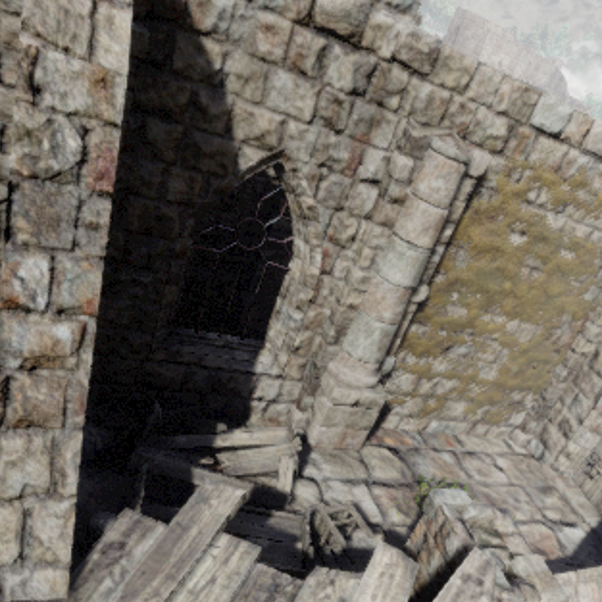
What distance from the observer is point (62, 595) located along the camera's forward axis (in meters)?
5.21

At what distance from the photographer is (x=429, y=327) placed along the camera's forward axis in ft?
34.3

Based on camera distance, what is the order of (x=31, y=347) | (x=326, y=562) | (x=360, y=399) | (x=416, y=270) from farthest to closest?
(x=360, y=399) > (x=416, y=270) > (x=326, y=562) > (x=31, y=347)

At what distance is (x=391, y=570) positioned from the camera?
5451mm

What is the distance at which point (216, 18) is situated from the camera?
297 inches

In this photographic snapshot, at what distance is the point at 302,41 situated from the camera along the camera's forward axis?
7.87 metres

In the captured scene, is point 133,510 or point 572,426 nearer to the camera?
point 133,510

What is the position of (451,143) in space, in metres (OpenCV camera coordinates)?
(2.02, -1.99, 8.55)

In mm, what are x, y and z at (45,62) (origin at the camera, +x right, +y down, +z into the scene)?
(-1755, -1589, 4947)

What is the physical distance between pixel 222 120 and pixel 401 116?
7.64 feet

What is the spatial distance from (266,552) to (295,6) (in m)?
6.31

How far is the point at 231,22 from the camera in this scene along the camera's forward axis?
7.59 meters

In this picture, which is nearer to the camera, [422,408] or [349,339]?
[349,339]

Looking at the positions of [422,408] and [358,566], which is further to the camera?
[422,408]

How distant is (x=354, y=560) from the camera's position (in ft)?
25.9

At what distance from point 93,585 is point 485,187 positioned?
296 inches

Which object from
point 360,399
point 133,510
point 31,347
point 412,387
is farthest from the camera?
point 412,387

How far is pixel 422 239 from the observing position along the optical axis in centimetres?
892

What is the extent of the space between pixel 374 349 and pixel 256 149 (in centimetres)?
334

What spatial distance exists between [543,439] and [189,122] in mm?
9191

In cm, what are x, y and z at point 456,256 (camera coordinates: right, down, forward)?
(252, -63, 994)

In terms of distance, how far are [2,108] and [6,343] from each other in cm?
307

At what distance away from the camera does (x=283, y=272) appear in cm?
1379
